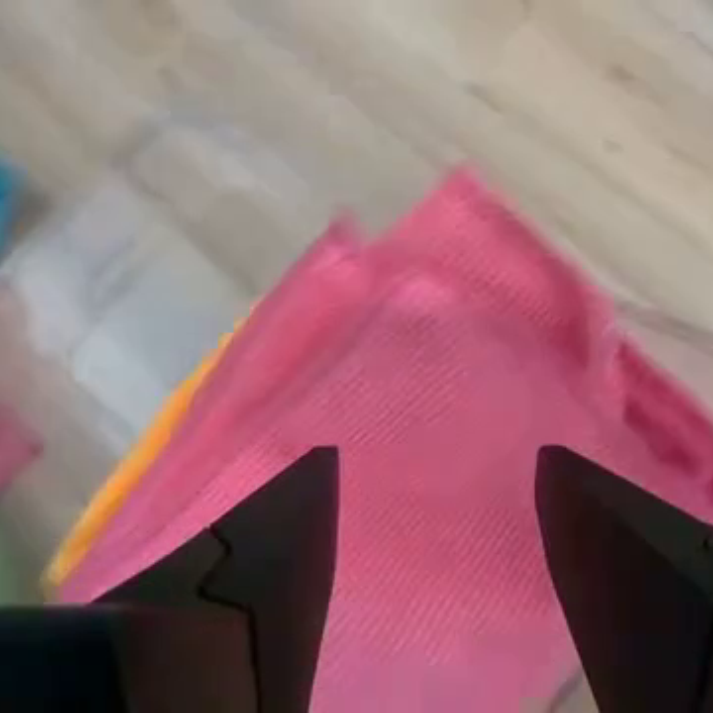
forward fingertip travel left to the soft pink microfiber towel @ (428, 353)	0.04 m
